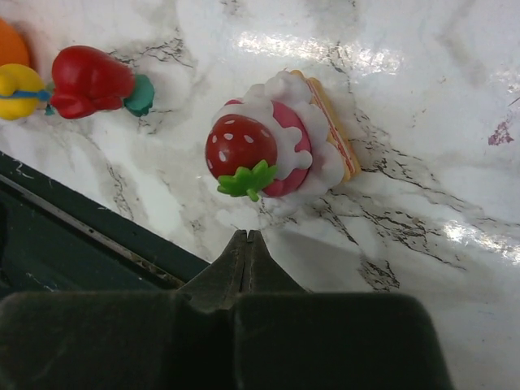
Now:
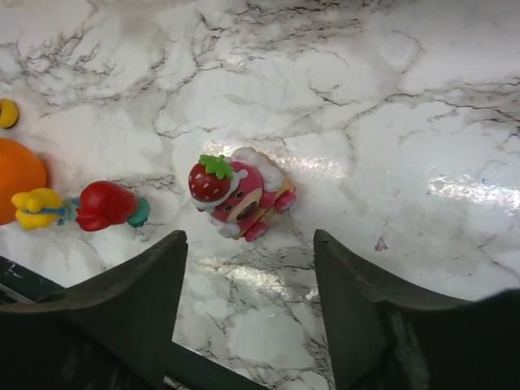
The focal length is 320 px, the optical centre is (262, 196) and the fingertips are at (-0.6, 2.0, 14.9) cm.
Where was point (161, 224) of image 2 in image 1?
[170, 111]
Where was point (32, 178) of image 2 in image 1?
[4, 54]
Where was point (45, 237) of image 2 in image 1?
[43, 132]
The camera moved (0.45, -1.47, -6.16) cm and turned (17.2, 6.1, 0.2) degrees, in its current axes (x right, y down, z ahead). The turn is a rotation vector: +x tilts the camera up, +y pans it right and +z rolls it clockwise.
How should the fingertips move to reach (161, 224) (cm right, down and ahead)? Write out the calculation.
In image 1: (170, 111)
Lens distortion: small
Without the rotation = (170, 111) rotated by (-17.2, -6.1, -0.2) degrees = (135, 208)
Shift in x = 135 - 161 = -26 px
Pixels from centre = 135 - 262 = -127 px
Depth = (focal length * move right - pixels from centre * move ahead) / shift = (320 * 0.45 - (-127) * (-6.16)) / (-26) = (144 - 782.32) / (-26) = -638.32 / (-26) = 24.6 cm
Right of the camera = (x - centre x) * depth / focal length = (161 - 262) * 24.6 / 320 = -7.8 cm
Down from the camera = (y - centre y) * depth / focal length = (224 - 196) * 24.6 / 320 = 2.2 cm
From the fingertips = (right, down, depth) - fingertips = (-7.8, 2.2, 24.6) - (-0.6, 2.0, 14.9) = (-7.2, 0.2, 9.7) cm
Between the fingers? no
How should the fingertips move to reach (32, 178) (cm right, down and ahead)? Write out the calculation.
In image 1: (4, 54)
Lens distortion: small
Without the rotation = (4, 54) rotated by (-17.2, -6.1, -0.2) degrees = (-32, 151)
Shift in x = -32 - 32 = -64 px
Pixels from centre = -32 - 262 = -294 px
Depth = (focal length * move right - pixels from centre * move ahead) / shift = (320 * 0.45 - (-294) * (-6.16)) / (-64) = (144 - 1811.04) / (-64) = -1667.04 / (-64) = 26.0 cm
Right of the camera: about -19.0 cm
Down from the camera: about -1.5 cm
From the fingertips = (right, down, depth) - fingertips = (-19.0, -1.5, 26.0) - (-0.6, 2.0, 14.9) = (-18.4, -3.5, 11.1) cm
Between the fingers? no
